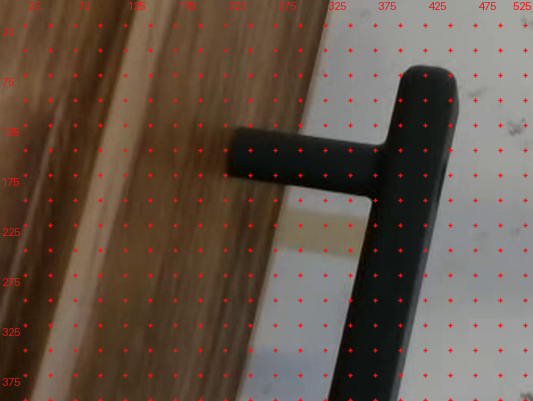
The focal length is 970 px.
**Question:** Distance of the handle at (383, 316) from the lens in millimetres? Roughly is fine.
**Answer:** about 227 millimetres

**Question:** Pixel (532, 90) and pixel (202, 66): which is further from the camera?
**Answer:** pixel (532, 90)

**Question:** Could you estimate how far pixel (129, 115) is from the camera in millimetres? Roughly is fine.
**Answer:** about 213 millimetres

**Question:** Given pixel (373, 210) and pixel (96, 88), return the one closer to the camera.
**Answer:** pixel (96, 88)

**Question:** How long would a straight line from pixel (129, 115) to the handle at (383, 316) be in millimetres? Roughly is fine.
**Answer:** about 74 millimetres

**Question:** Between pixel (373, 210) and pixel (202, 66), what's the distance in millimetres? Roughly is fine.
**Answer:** about 55 millimetres

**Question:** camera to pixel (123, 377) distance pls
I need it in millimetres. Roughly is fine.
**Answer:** about 224 millimetres

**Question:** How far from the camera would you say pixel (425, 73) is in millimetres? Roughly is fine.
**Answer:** about 247 millimetres

